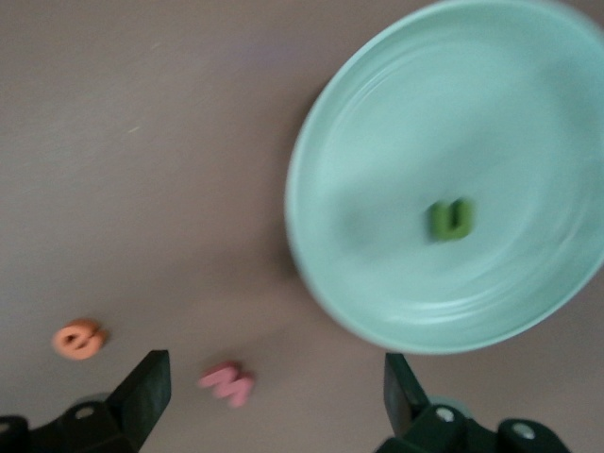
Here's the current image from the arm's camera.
Is the point at 76,70 more remote from the camera than the point at 398,329? no
Work out whether the point at 521,140 or the point at 28,399 is the more distant one. the point at 28,399
From the camera, how far is the point at 484,356? 26.7cm
